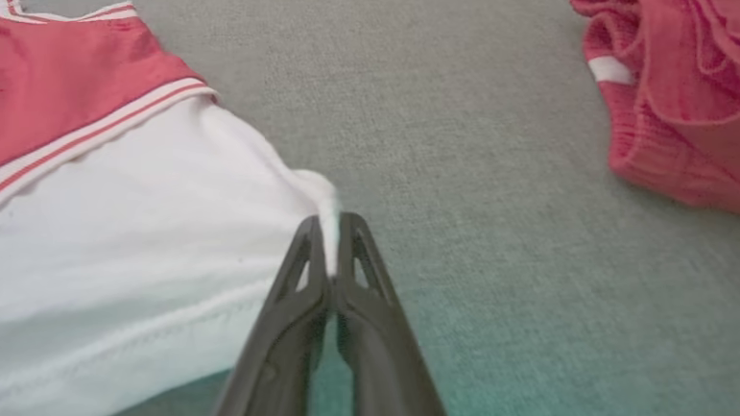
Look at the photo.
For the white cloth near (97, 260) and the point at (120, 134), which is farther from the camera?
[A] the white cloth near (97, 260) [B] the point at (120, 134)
[B]
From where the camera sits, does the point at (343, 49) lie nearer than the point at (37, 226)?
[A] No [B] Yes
[A]
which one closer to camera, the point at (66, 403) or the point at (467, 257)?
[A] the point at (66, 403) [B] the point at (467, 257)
[A]
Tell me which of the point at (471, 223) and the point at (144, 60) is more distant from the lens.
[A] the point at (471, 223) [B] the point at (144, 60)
[B]
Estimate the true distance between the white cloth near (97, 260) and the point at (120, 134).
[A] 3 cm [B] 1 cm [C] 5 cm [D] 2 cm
[C]
